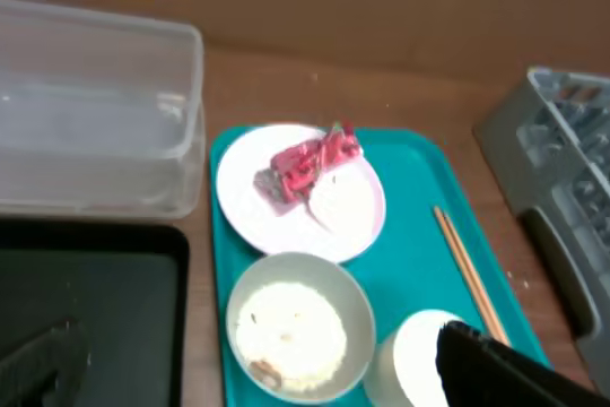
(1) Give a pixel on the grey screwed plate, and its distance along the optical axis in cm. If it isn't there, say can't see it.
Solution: can't see it
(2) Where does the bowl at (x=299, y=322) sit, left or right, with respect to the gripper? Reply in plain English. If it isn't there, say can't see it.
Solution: To grasp the bowl at (x=299, y=322), the jaws have to slide right.
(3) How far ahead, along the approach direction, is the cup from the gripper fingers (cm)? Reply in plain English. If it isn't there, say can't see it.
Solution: The gripper's remaining advance to be level with the cup is 11.0 cm.
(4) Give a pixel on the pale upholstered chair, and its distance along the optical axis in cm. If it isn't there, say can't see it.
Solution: can't see it
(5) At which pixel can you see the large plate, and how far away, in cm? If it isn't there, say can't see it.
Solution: (x=355, y=209), 40.8 cm
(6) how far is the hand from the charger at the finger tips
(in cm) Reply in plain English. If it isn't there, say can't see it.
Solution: can't see it
